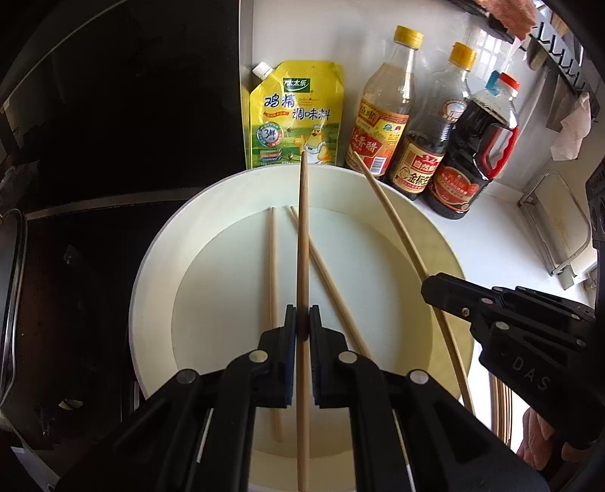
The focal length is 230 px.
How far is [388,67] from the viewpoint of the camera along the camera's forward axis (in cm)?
18.6

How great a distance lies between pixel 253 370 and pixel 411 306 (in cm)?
20.2

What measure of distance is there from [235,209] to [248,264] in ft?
0.20

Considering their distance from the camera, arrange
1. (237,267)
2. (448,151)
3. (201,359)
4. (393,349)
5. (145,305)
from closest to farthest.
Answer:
1. (145,305)
2. (201,359)
3. (393,349)
4. (237,267)
5. (448,151)

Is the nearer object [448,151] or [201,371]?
[201,371]

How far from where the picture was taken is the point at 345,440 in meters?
0.15

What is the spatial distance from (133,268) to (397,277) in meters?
0.32

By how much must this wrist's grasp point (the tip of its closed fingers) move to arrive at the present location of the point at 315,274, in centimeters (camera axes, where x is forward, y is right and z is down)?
(10.0, 1.3, -1.3)

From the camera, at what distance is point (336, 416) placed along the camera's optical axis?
16.1 centimetres

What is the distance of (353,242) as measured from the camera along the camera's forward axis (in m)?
0.26

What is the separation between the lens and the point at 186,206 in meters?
0.19

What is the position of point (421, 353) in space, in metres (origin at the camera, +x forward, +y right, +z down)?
(0.195, 0.119, 0.101)

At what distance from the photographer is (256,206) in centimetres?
25.4

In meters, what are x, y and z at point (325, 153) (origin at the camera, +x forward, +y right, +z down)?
(0.312, 0.034, -0.144)

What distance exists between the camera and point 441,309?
0.12 meters

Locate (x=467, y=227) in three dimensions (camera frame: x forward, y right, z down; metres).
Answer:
(0.330, 0.289, -0.045)

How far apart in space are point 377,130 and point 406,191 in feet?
0.38

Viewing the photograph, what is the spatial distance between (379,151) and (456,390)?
0.912ft

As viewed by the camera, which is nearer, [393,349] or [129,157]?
[393,349]

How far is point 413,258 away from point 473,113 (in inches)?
9.74

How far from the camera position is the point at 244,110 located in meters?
0.23

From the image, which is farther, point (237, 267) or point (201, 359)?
point (237, 267)

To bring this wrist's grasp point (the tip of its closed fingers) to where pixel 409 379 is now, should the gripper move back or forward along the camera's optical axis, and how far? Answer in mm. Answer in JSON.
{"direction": "back", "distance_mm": 68}

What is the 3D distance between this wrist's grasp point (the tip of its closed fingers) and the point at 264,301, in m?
0.09

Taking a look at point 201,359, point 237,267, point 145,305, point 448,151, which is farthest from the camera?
point 448,151

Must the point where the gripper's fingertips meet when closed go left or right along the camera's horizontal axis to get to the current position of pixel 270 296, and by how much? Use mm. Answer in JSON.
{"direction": "left", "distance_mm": 29}

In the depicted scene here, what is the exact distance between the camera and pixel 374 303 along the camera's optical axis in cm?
22.1
